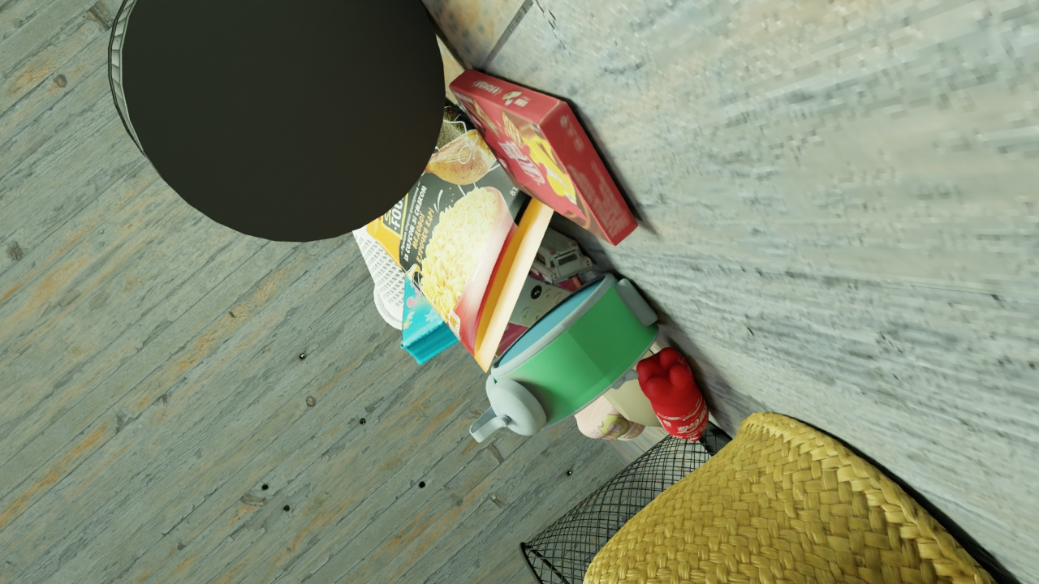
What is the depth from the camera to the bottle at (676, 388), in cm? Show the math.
Edge pixels: (652, 355), (698, 441)
True size across the line of sight ≈ 8.1 cm
Size in the image = √((698 - 652)² + (441 - 355)²) = 98 px
Focal length ≈ 740 px
Depth = focal length · true size / size in the image = 740 · 8.1 / 98 = 61.2 cm
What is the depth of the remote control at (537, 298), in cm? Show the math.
Edge pixels: (544, 281), (526, 327)
True size across the line of sight ≈ 4.4 cm
Size in the image = √((544 - 526)² + (327 - 281)²) = 49 px
Depth = focal length · true size / size in the image = 740 · 4.4 / 49 = 66.4 cm
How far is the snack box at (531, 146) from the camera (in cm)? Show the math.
Edge pixels: (496, 77), (613, 245)
True size across the line of sight ≈ 12.2 cm
Size in the image = √((613 - 496)² + (245 - 77)²) = 205 px
Depth = focal length · true size / size in the image = 740 · 12.2 / 205 = 44.0 cm
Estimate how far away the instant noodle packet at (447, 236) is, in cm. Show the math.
Edge pixels: (449, 102), (484, 371)
True size across the line of sight ≈ 22.2 cm
Size in the image = √((484 - 449)² + (371 - 102)²) = 271 px
Depth = focal length · true size / size in the image = 740 · 22.2 / 271 = 60.6 cm
